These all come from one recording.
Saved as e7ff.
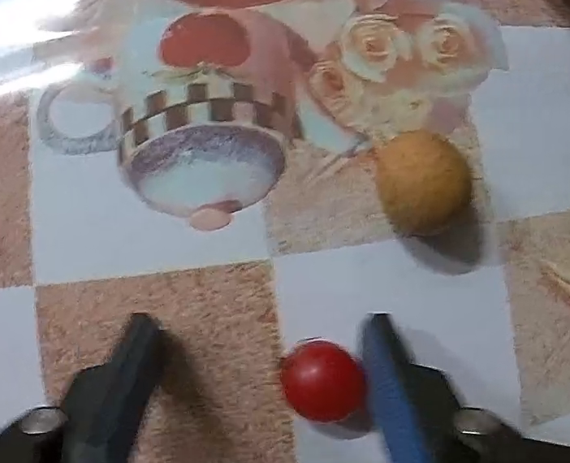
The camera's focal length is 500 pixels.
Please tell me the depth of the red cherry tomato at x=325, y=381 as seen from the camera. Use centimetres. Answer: 11.2 cm.
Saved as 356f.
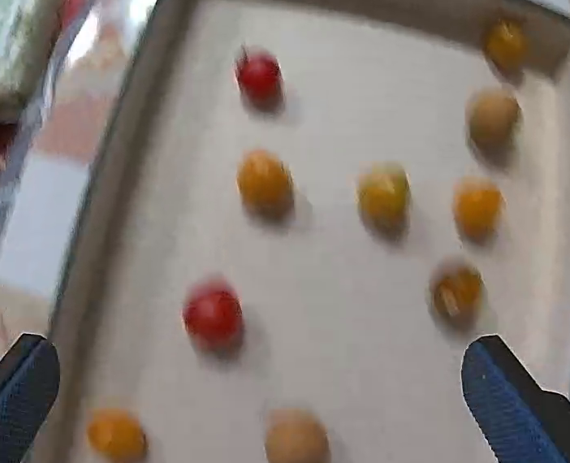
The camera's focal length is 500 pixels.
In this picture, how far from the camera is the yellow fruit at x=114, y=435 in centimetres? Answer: 17.4 cm.
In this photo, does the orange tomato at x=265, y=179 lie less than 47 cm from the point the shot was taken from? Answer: Yes.
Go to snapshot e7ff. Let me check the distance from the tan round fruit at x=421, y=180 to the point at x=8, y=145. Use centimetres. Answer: 11.6 cm.
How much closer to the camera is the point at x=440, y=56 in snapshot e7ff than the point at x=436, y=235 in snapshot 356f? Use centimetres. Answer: 7.1 cm.
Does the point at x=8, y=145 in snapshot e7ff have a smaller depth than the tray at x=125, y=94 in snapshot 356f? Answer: Yes.
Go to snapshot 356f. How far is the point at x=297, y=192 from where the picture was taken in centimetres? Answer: 21.4 cm.
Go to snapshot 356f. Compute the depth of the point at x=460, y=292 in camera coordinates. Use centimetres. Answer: 19.1 cm.
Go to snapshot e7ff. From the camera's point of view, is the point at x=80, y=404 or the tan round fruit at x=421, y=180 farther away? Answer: The tan round fruit at x=421, y=180.
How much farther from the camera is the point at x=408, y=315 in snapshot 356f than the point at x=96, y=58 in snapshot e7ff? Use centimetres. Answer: 7.1 cm.
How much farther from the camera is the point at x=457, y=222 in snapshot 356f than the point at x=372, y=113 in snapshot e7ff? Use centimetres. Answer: 7.8 cm.
